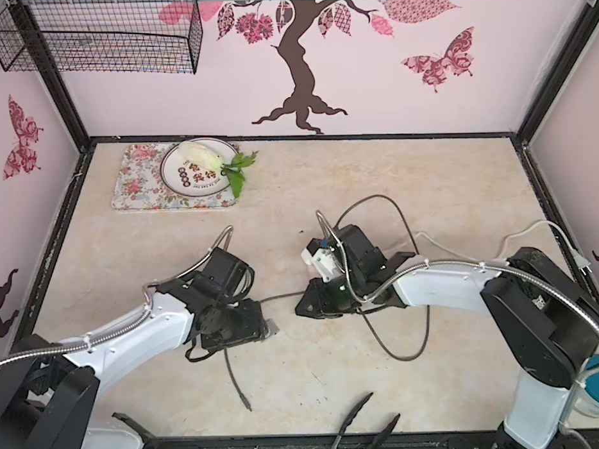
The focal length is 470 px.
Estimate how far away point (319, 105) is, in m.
1.215
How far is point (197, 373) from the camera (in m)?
0.855
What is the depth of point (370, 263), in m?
0.758
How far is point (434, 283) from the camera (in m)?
0.611
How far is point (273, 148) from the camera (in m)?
1.223
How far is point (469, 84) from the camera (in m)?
1.182
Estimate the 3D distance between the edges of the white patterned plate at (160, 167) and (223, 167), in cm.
16.0
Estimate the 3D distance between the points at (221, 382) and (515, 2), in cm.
99.0
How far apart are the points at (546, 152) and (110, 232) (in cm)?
110.0
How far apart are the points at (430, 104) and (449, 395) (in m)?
0.702
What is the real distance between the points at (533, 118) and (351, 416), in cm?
87.6
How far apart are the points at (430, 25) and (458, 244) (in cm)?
49.3
